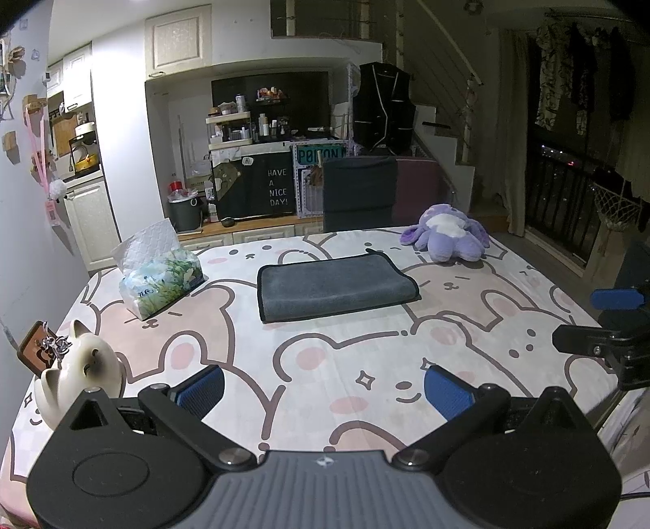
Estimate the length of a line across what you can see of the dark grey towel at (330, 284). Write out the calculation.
Actual span ≈ 30.7 cm
Endpoints: (257, 297), (404, 273)
Span in the image = √((404 - 257)² + (297 - 273)²) = 149 px
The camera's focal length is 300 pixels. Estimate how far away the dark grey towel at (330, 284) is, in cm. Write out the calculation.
Distance = focal length × actual span / span in the image = 300 × 30.7 / 149 = 61.8 cm
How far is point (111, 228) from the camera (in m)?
1.979
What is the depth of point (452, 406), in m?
0.112
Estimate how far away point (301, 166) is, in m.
2.102
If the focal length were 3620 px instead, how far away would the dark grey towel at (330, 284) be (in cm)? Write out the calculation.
Distance = focal length × actual span / span in the image = 3620 × 30.7 / 149 = 745.9 cm
